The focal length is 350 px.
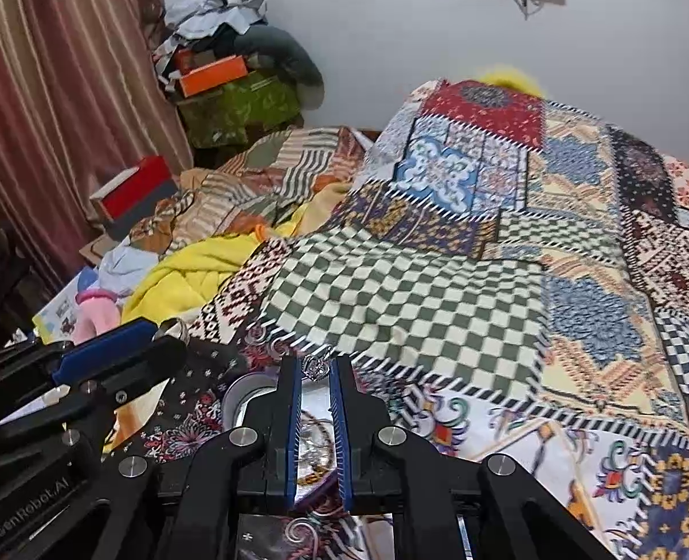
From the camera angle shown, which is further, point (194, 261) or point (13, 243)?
point (13, 243)

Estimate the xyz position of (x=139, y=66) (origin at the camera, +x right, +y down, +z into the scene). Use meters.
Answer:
(-0.963, -1.043, 1.270)

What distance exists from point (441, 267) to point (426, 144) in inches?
11.52

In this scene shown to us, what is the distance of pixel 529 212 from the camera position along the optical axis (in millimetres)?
475

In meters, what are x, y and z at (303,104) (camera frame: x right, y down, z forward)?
(-0.195, -0.907, 1.662)

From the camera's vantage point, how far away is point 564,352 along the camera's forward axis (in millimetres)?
233

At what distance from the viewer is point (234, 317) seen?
32.8 centimetres

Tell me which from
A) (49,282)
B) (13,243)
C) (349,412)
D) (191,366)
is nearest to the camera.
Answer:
(349,412)

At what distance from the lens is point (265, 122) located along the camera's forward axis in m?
1.459

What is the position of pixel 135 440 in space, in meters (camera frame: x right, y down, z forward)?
(-0.172, 0.136, 0.238)

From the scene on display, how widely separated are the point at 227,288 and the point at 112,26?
5.572 ft

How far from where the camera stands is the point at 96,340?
13.1 cm

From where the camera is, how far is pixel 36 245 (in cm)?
113.6

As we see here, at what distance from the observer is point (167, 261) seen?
468 mm

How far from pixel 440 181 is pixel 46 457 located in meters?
0.542

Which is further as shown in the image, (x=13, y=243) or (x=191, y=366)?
(x=13, y=243)

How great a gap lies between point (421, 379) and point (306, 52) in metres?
1.652

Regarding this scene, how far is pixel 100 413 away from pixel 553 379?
268 millimetres

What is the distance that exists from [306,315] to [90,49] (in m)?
1.762

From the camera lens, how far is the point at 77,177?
4.100 ft

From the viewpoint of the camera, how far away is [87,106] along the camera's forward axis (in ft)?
3.856

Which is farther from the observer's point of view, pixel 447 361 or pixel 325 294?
pixel 325 294

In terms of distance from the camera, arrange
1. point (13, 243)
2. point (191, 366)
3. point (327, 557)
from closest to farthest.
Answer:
point (327, 557) < point (191, 366) < point (13, 243)
